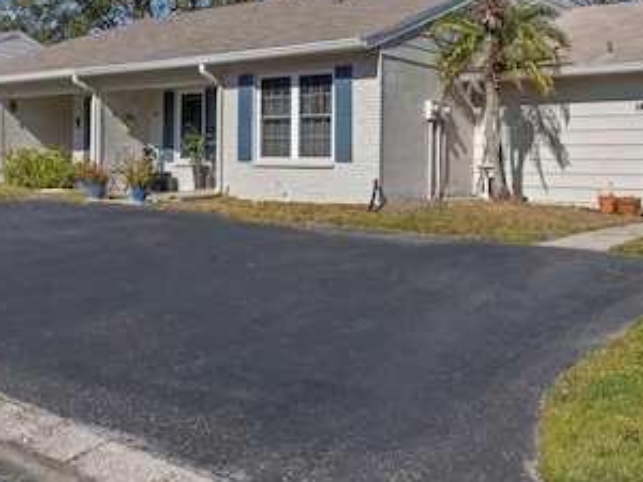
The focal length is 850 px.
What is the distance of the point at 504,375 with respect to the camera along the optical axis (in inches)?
208

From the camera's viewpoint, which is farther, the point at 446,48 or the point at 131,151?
the point at 131,151

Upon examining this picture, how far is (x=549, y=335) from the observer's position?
20.2 feet

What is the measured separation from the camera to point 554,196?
50.4 ft

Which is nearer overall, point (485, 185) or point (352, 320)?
point (352, 320)

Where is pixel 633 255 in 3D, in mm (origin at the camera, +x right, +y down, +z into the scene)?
(3504, 166, 9280)

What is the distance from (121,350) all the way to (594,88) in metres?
11.1

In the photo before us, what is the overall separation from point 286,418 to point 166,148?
1565 cm

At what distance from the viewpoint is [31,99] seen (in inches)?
877

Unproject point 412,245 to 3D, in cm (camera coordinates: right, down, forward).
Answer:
(113, 6, 1036)

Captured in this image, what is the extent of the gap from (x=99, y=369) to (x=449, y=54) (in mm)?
10840

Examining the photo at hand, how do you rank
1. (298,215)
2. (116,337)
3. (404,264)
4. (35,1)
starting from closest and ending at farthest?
(116,337) < (404,264) < (298,215) < (35,1)

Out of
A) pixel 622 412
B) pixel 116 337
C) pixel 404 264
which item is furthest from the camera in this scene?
pixel 404 264

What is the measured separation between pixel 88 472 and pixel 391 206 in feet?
34.8

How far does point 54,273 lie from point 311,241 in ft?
10.7

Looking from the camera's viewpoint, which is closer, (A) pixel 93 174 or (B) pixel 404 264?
(B) pixel 404 264

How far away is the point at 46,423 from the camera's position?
4.83 m

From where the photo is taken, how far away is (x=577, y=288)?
7653mm

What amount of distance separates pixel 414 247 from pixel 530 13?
6357 mm

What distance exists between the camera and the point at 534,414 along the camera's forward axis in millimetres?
4597

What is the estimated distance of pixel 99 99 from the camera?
19.7 meters

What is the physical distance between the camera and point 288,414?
4762mm

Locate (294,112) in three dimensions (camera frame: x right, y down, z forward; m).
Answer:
(-0.47, -2.37, 15.98)
